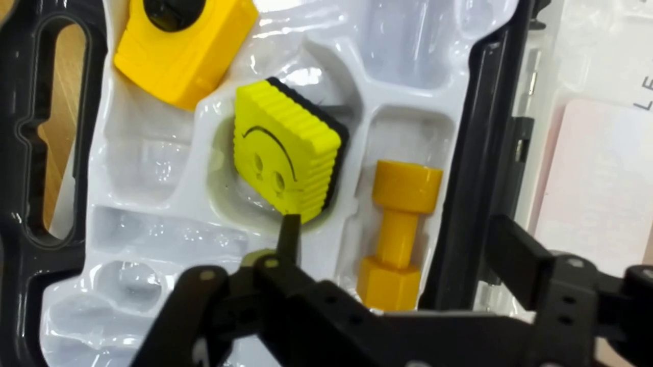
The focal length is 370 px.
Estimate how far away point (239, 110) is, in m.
0.161
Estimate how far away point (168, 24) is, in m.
0.162
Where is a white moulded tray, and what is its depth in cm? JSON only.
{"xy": [370, 55], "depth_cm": 18.4}
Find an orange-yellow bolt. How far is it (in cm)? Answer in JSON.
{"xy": [406, 181], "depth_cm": 16.5}
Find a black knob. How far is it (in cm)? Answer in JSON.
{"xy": [171, 18], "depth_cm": 16.0}
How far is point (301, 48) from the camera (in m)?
0.177
